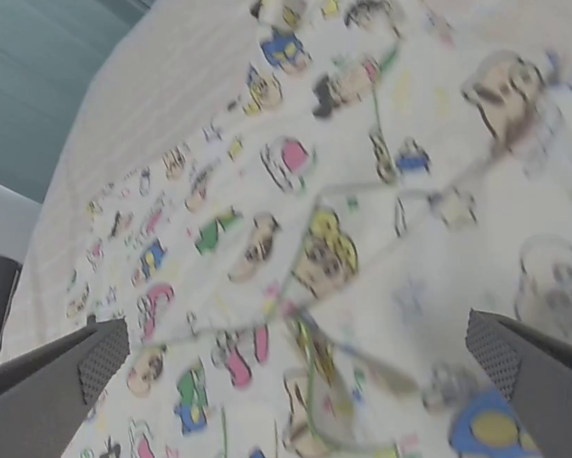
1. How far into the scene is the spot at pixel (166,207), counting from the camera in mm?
388 millimetres
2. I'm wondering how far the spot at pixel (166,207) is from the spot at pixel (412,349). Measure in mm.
307 millimetres
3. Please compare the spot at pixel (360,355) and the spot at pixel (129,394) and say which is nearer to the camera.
The spot at pixel (360,355)
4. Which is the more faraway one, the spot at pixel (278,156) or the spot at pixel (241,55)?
The spot at pixel (241,55)
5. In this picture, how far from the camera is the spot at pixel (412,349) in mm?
155 millimetres
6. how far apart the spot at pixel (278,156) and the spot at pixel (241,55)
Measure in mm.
210 millimetres
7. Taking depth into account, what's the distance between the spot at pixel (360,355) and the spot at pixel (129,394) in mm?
217 millimetres
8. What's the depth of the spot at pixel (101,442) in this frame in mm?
301 millimetres
